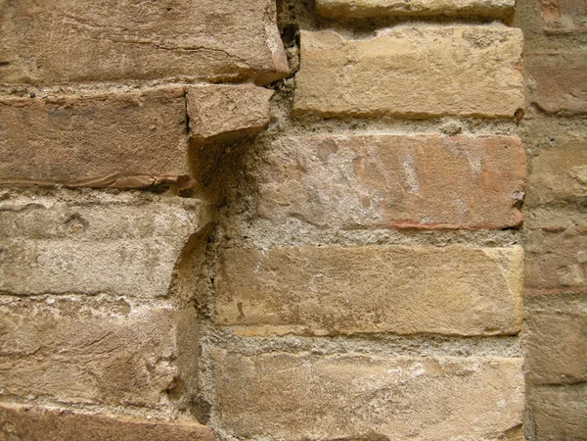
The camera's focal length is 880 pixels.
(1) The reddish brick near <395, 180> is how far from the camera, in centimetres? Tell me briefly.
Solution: Along the camera's viewing axis, the reddish brick near <395, 180> is 55.4 centimetres out.
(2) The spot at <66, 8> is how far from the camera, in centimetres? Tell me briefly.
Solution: Along the camera's viewing axis, the spot at <66, 8> is 53.4 centimetres out.
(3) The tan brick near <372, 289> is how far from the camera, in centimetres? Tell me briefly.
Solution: Along the camera's viewing axis, the tan brick near <372, 289> is 55.1 centimetres out.
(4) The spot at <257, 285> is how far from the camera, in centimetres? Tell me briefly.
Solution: Along the camera's viewing axis, the spot at <257, 285> is 56.0 centimetres out.
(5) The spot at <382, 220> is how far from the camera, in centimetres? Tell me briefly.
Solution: Along the camera's viewing axis, the spot at <382, 220> is 55.4 centimetres out.
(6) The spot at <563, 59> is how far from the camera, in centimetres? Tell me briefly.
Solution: Along the camera's viewing axis, the spot at <563, 59> is 65.3 centimetres out.
